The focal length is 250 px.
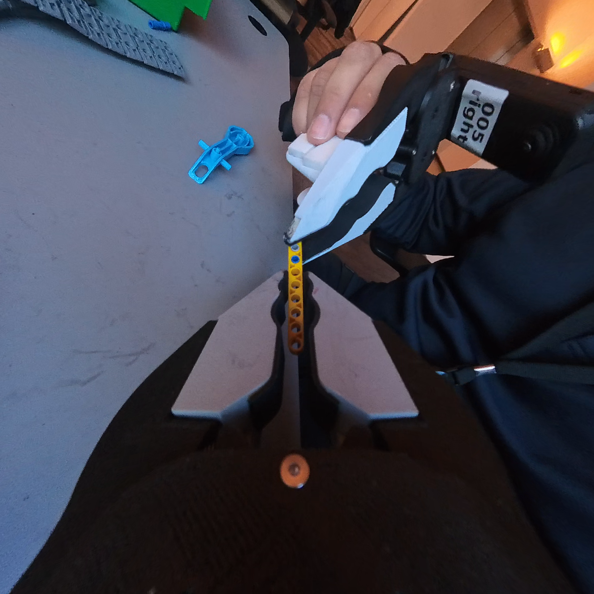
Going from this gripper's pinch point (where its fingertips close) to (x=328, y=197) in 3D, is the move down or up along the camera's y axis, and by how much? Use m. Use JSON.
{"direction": "up", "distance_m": 0.040}

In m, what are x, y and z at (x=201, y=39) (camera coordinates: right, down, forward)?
(-0.107, -0.291, 0.282)

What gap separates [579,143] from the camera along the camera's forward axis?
5.21 inches

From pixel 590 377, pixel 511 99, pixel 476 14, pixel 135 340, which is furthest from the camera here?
pixel 476 14

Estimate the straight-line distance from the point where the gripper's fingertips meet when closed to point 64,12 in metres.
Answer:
0.226

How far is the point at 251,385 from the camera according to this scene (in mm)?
71

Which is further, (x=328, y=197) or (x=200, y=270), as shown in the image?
(x=200, y=270)

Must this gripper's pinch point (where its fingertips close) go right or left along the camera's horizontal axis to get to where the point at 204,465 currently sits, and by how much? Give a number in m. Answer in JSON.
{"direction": "left", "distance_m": 0.019}

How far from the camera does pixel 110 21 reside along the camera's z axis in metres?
0.191

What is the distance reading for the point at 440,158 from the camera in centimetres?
389.0

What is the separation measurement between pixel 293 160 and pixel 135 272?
0.116 metres

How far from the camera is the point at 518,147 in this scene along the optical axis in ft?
0.510

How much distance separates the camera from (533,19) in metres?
3.922

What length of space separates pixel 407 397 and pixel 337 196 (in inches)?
4.30

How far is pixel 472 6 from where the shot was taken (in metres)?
3.914

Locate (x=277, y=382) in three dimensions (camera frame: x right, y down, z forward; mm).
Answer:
(-6, 26, 75)

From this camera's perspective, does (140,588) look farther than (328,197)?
No

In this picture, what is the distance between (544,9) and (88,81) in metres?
6.883

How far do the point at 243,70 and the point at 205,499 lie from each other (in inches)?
16.56

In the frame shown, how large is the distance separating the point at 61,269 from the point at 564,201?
0.397 m

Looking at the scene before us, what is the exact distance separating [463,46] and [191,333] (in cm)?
668.7

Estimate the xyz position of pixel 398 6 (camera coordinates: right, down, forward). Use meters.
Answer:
(1.623, -4.661, 4.005)

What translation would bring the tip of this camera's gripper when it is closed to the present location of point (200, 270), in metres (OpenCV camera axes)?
(-0.063, -0.002, 0.009)

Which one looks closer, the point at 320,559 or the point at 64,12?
the point at 320,559

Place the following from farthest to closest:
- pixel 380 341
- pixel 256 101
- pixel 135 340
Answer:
pixel 256 101, pixel 135 340, pixel 380 341

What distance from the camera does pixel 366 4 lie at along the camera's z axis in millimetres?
4220

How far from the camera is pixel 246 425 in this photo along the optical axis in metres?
0.069
